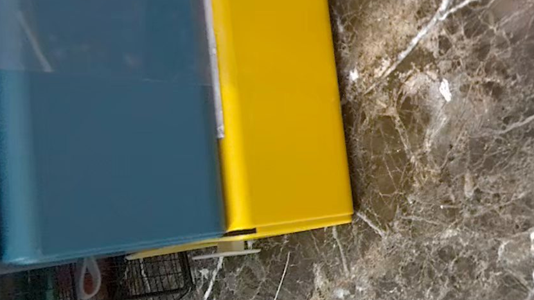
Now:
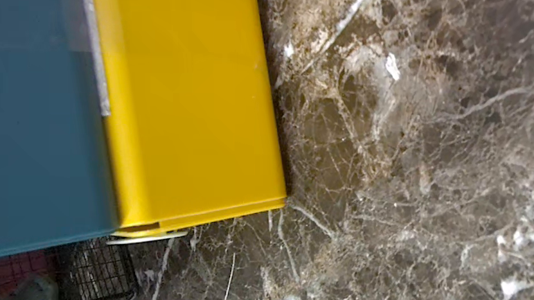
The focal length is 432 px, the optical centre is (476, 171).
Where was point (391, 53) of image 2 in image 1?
[445, 79]
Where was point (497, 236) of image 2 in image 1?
[531, 233]
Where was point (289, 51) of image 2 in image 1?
[354, 76]
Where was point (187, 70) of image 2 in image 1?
[277, 87]
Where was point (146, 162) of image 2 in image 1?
[243, 159]
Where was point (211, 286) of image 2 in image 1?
[264, 282]
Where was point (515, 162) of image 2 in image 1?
out of view
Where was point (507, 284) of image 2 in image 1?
out of view
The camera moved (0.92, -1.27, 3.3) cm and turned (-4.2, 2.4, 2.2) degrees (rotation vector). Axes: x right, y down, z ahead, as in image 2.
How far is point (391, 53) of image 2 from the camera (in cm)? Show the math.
Match in image 1: (445, 79)
Lens distortion: small, but non-square pixels can throw off triangulation
Depth by eye ≈ 19.0 cm
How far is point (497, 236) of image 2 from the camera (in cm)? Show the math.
Match in image 1: (531, 233)
Lens distortion: small
Corrected for the turn = (531, 233) rotated by (4.2, -2.4, -2.2) degrees = (514, 199)
Shift in y = 199 − 236 = -37 px
Pixels from centre = 199 − 171 = 28 px
Depth = (focal length × move down − pixels from centre × move ahead) ÷ shift = (432 × (-1.27) − 28 × 3.3) ÷ (-37) = (-548.64 − 92.4) ÷ (-37) = -641.04 ÷ (-37) = 17.3 cm
